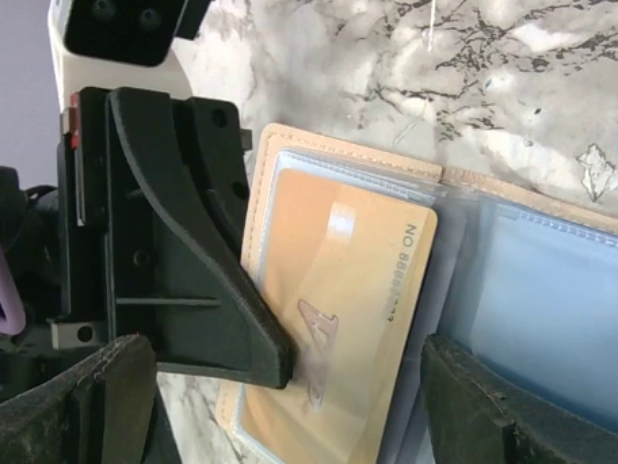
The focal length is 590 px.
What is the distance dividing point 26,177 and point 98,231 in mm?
552

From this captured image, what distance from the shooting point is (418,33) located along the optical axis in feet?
0.60

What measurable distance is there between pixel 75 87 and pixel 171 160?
52mm

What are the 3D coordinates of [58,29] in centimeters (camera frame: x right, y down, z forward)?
(-9.5, -7.6, 22.6)

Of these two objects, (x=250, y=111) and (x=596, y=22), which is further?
(x=250, y=111)

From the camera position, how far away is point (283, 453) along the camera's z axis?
17.4 cm

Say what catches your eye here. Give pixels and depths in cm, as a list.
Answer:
- light blue pockets (607, 338): 11.0 cm
- yellow-orange card (338, 338): 15.6 cm

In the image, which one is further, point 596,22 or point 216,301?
point 216,301

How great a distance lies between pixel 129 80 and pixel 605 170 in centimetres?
18.4

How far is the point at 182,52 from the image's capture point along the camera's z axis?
1.443 feet

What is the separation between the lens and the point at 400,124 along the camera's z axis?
188 millimetres

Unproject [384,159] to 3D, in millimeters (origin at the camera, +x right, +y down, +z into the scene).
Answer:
(20, -19, 162)

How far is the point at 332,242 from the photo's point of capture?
0.16 meters

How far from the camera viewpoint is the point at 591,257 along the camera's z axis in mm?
114

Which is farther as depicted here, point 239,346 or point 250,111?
point 250,111

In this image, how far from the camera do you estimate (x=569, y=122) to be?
5.16 inches

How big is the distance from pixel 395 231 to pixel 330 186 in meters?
0.02

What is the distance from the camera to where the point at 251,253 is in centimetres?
18.1
